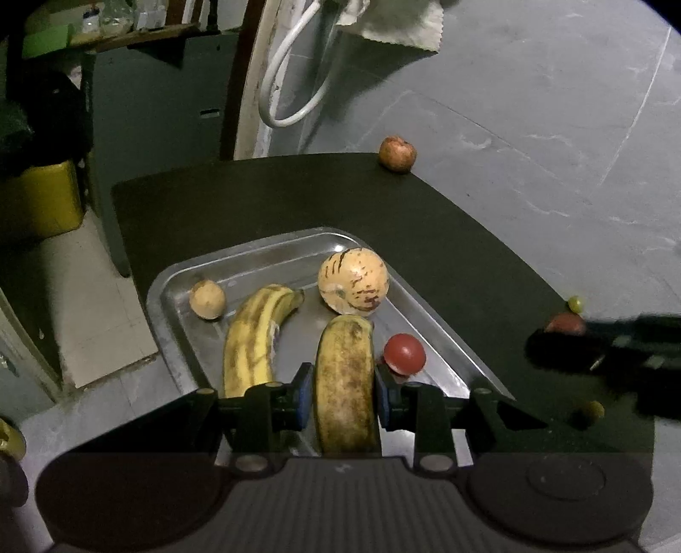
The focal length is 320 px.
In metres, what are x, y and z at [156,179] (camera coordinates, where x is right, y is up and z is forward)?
(-0.229, 0.140, 0.313)

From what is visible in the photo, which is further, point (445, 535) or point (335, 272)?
point (335, 272)

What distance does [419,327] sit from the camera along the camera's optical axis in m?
0.27

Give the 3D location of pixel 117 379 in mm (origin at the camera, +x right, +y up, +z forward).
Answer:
(-737, -273, 794)

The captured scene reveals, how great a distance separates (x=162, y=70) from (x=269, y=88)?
0.53 m

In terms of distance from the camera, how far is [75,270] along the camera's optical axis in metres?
0.98

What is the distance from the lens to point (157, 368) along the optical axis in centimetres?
88.0

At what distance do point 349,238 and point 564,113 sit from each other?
37.1cm

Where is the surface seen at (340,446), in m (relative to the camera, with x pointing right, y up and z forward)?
(-0.002, -0.063, 0.120)

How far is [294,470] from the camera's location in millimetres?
56

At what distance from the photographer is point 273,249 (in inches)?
10.63

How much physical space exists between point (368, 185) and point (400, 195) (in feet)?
0.17

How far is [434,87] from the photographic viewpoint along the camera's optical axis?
0.44 m

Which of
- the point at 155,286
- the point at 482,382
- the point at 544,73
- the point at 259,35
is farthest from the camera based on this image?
the point at 259,35

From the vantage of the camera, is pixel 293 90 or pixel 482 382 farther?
pixel 293 90

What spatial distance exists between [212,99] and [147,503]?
1.13 meters

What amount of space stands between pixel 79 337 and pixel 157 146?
0.72 metres

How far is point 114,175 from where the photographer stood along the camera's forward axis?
75.0 cm

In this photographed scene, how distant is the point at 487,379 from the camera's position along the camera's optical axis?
0.23 meters

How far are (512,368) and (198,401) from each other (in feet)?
0.94

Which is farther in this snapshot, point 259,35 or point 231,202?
point 259,35

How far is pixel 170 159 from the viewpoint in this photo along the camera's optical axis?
877mm

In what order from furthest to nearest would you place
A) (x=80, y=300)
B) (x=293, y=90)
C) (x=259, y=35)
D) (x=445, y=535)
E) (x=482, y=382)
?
(x=80, y=300), (x=293, y=90), (x=259, y=35), (x=482, y=382), (x=445, y=535)
